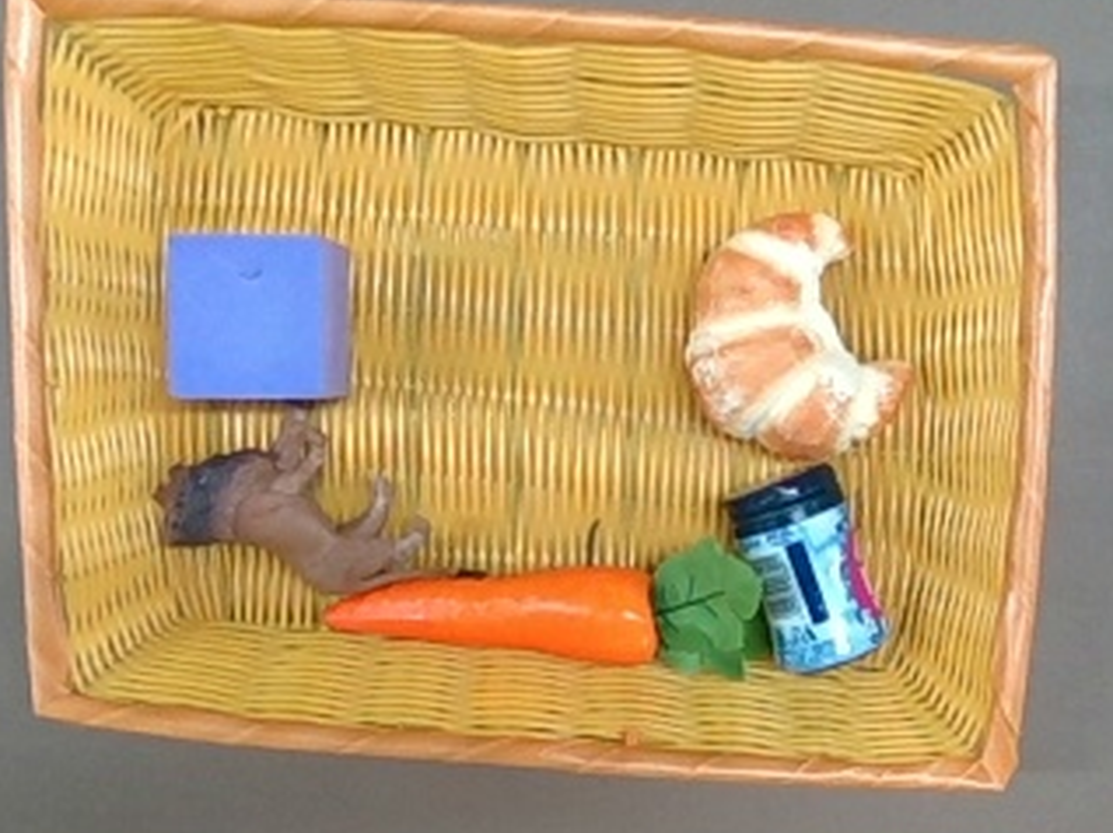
I need the width of the yellow basket at (x=533, y=176). Measure in metres. 0.40 metres
What distance separates the yellow basket at (x=533, y=176) from the camera? Measure in metres. 0.57 metres
